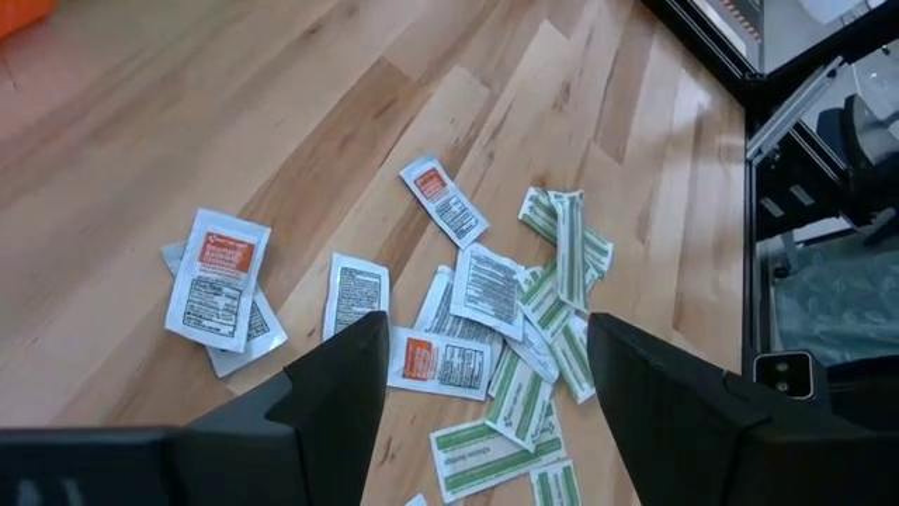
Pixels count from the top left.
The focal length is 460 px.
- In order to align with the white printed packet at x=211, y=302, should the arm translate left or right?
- left
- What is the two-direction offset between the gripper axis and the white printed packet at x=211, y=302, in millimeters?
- 117 millimeters left; 32 millimeters down
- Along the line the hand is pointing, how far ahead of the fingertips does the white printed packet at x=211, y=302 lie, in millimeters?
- roughly 85 millimeters
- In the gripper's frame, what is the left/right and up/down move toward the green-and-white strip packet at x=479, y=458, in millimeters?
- 4 millimeters right; 131 millimeters down
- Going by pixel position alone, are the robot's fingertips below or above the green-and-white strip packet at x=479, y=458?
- above
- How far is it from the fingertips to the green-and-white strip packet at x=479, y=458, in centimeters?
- roughly 16.3 centimeters
